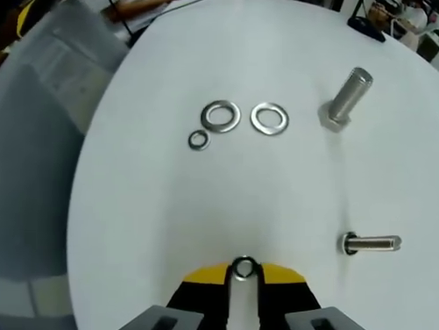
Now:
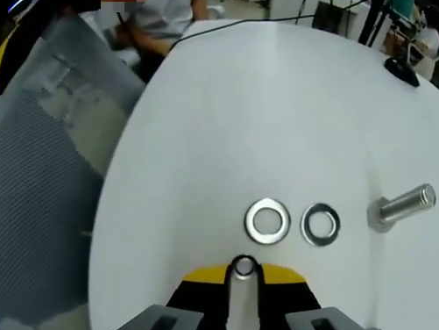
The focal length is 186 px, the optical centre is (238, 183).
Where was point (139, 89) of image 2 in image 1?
[123, 53]
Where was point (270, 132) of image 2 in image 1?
[226, 62]
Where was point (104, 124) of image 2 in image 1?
[96, 78]
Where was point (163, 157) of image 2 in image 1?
[142, 88]
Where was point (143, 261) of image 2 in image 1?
[118, 164]
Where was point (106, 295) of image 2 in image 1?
[84, 207]
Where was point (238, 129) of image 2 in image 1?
[201, 63]
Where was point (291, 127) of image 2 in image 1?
[244, 58]
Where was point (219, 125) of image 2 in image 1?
[186, 62]
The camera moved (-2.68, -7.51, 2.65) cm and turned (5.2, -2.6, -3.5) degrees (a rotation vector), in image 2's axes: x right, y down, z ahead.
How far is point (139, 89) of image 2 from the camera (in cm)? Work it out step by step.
Match in image 1: (123, 53)
Lens distortion: too large to triangulate
Depth by eye ≈ 20.5 cm
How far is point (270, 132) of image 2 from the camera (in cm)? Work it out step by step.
Match in image 1: (226, 62)
Lens distortion: too large to triangulate
Depth by eye ≈ 16.9 cm
